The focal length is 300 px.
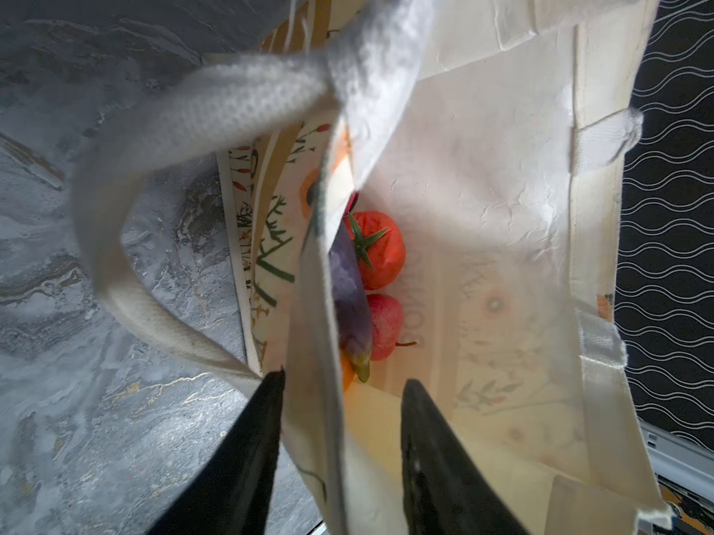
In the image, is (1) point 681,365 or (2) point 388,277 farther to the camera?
(1) point 681,365

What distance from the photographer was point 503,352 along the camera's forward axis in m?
0.281

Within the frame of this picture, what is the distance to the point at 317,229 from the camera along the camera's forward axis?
65 millimetres

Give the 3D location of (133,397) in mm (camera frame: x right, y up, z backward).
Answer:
(-188, -102, -253)

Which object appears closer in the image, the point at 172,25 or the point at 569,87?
the point at 569,87

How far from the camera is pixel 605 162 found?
0.206 metres

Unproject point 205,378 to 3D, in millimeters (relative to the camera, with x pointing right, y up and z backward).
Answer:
(-143, -97, -286)

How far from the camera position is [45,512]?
225 mm

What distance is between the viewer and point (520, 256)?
287mm

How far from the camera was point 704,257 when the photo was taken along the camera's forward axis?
1.789ft

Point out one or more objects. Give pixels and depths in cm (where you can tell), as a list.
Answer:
- red tomato (377,250): 27.9 cm
- white handle (208,106)

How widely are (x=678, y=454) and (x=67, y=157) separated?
0.755m

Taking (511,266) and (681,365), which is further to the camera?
(681,365)

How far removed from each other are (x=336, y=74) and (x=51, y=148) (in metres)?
0.278

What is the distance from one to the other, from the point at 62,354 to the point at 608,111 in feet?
1.321

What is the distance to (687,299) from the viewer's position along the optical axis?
1.878 ft

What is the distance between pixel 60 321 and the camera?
0.222 meters

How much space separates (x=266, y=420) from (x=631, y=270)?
80.6 cm
